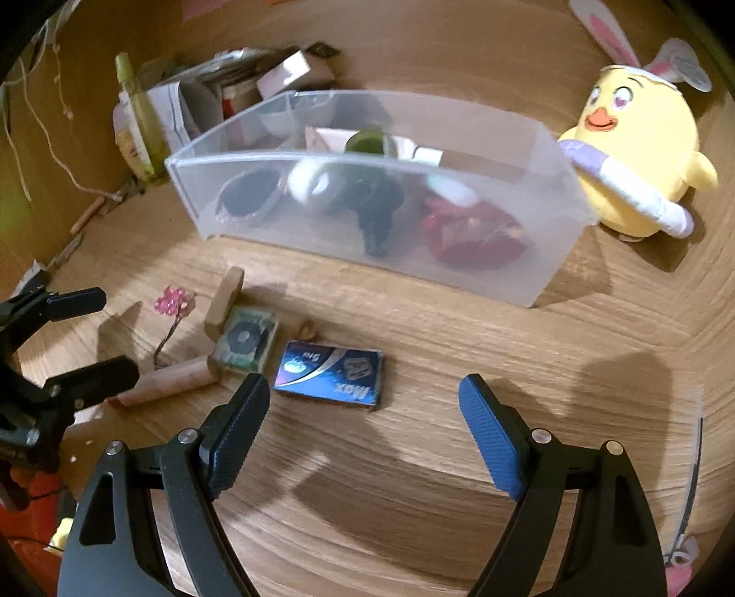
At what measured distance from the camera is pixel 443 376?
0.131 m

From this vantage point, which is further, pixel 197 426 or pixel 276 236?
pixel 276 236

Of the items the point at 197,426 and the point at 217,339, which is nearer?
the point at 197,426

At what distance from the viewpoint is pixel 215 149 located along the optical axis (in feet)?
0.585

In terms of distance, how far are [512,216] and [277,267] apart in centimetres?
14.3

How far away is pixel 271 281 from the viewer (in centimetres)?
17.4

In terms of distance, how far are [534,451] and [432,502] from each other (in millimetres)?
57

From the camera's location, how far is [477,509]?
0.299 feet

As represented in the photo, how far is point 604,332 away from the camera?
0.135 m

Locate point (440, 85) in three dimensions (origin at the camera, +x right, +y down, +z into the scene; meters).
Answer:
(0.095, -0.266, 0.258)

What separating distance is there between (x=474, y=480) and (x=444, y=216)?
4.72 inches

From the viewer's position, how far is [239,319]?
0.141 m

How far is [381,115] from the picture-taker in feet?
0.728

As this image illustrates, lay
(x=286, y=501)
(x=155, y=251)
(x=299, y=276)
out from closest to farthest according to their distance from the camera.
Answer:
(x=286, y=501) < (x=299, y=276) < (x=155, y=251)

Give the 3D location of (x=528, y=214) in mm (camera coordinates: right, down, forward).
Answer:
(71, -39, 102)

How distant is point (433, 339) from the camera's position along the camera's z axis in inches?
5.64
